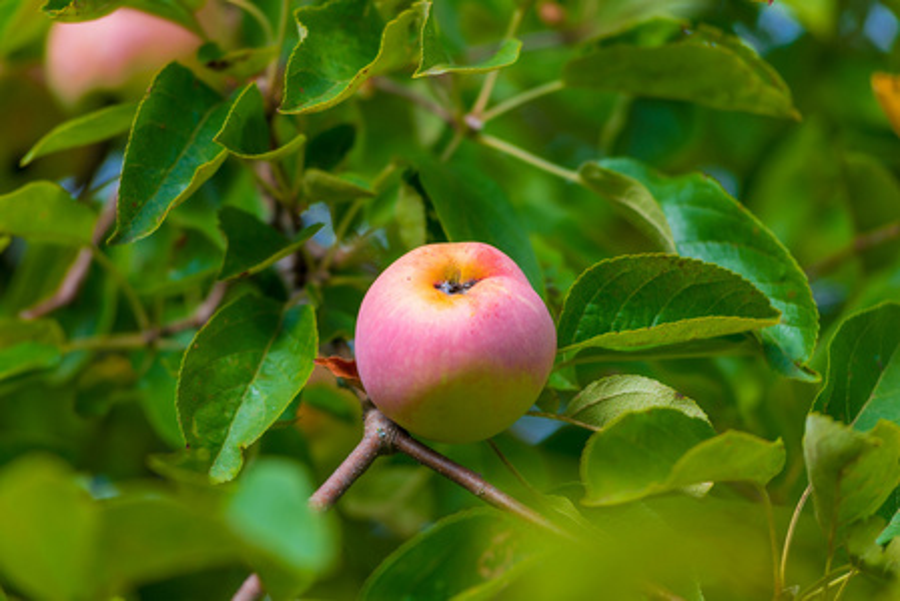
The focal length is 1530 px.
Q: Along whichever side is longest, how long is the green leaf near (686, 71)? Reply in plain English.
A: Physically, the green leaf near (686, 71) is about 8.3 cm in length.
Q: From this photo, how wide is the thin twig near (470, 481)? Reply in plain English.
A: Measured across, the thin twig near (470, 481) comes to 0.5 cm.
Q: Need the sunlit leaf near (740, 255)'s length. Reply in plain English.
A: Measured end to end, the sunlit leaf near (740, 255) is approximately 10.4 cm.
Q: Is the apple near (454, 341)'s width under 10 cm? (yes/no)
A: yes
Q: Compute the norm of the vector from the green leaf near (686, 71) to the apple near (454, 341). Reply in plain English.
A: Measured point to point, the green leaf near (686, 71) and the apple near (454, 341) are 18.4 cm apart.
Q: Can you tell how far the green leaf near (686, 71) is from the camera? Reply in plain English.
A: The green leaf near (686, 71) lies at roughly 57.9 cm from the camera.
